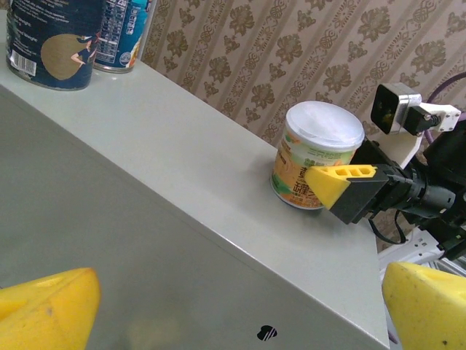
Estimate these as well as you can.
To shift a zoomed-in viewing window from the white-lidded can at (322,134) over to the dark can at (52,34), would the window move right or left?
left
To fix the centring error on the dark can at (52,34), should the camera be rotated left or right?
left
